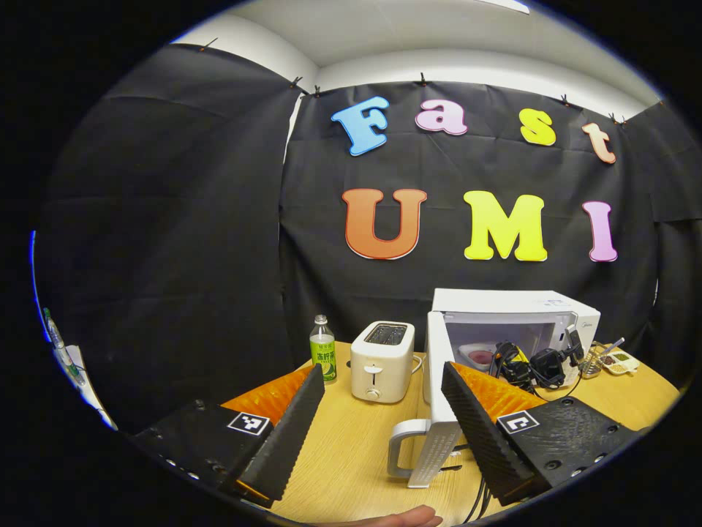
[request] How much distance separates the camera from the white microwave at pixel (508, 301)?
1: 45 cm
2: 93 cm
[reply] 1
[request] As seen in the photo, which lies farther from the camera: the white toaster at pixel (382, 361) or the green bottle at pixel (322, 350)?
1: the green bottle
2: the white toaster
[reply] 1
[request] Camera distance of the surface at (289, 323)?
1: 154 cm
2: 92 cm
[reply] 2
[request] Where along the depth axis is the surface at (399, 252), counting from the camera?
1: 159 cm
2: 79 cm
[reply] 2
[request] From the camera's point of view, which is nearer: the surface at (337, 287) or the surface at (319, 413)?
1: the surface at (337, 287)
2: the surface at (319, 413)
[reply] 2
[request] Next, the distance between the white toaster at pixel (382, 361) and the white microwave at pixel (508, 301).
1: 33 cm
2: 67 cm
[reply] 1
[request] Is the gap between the camera and the surface at (523, 140) smaller than 30 cm?
1: No
2: Yes
[reply] 1
